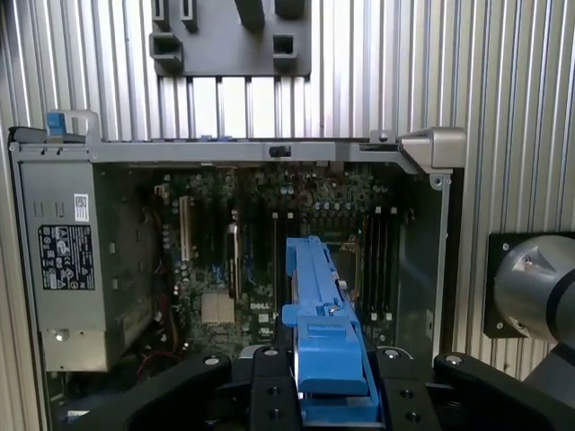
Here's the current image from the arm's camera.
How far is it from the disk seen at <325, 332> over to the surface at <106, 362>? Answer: It comes to 0.332 m.
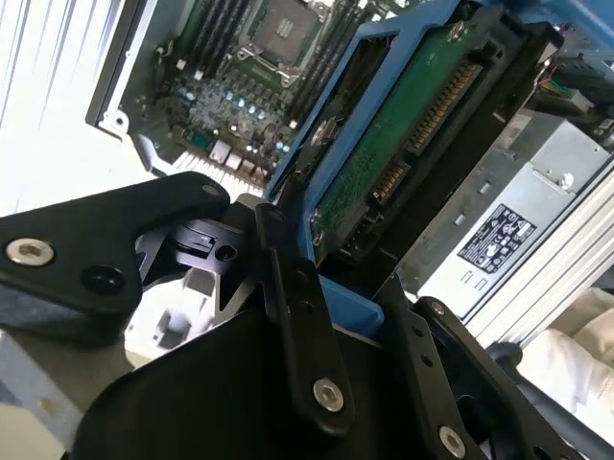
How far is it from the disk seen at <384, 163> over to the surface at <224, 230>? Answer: It comes to 0.051 m.
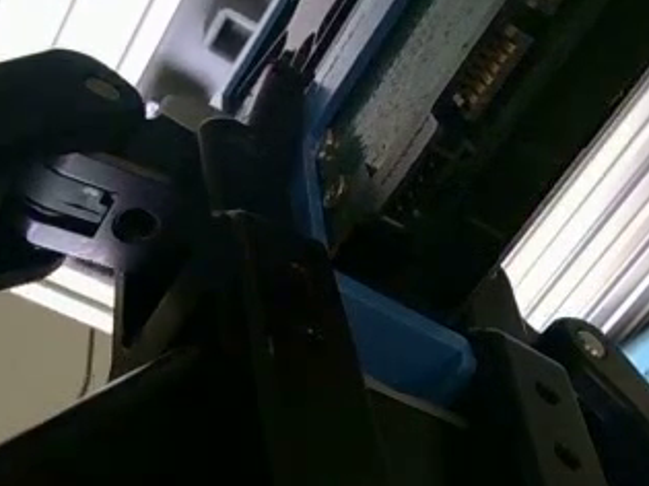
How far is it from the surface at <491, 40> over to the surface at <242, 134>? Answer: It comes to 0.041 m.
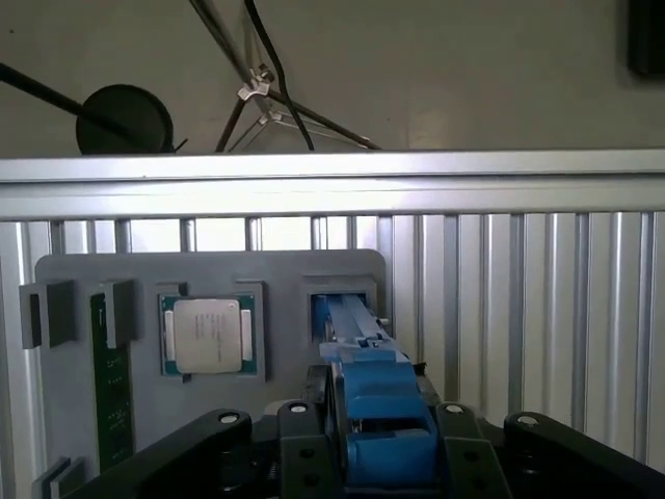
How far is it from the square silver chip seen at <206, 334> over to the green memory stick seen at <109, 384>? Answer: It comes to 0.060 m.
